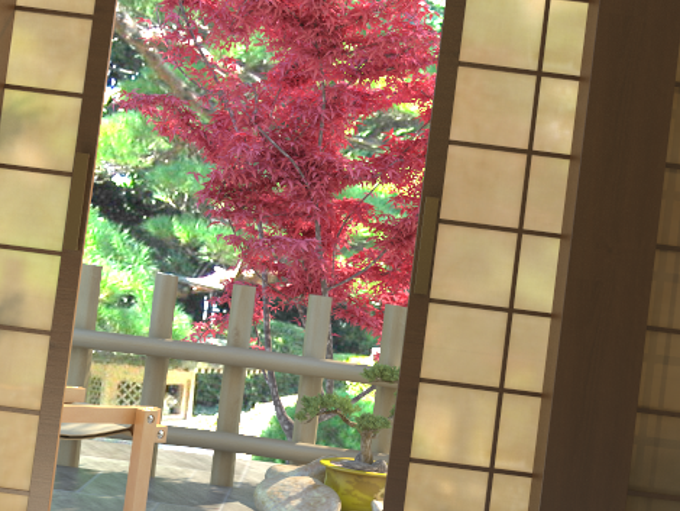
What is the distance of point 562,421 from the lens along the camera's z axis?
3.81 meters

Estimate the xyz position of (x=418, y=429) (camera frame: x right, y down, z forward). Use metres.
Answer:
(0.25, 0.54, 4.01)

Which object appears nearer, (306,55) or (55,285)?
(55,285)

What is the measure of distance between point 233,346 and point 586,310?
3056 mm

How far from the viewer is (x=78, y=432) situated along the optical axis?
4784mm

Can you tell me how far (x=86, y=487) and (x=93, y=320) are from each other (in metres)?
0.94

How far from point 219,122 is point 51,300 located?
409 cm

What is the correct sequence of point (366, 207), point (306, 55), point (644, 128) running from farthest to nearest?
point (366, 207)
point (306, 55)
point (644, 128)

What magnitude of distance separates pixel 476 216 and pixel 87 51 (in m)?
1.33

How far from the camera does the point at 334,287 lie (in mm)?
7123

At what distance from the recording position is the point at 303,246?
21.3 feet

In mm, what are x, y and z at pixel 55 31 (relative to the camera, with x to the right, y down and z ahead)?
(-896, -707, 4029)

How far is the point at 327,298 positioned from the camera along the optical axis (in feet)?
21.7

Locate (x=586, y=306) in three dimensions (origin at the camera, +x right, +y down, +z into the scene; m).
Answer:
(0.73, 0.15, 3.81)

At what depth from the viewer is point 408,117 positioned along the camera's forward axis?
10.3 metres

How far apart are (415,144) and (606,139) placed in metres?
3.59

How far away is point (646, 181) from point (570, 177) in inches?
9.4

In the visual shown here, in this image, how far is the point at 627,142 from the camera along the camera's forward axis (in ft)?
12.5

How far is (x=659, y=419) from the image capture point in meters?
3.90

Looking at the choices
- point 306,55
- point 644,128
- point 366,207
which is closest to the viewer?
point 644,128

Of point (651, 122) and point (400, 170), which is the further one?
point (400, 170)

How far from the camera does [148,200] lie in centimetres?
1002
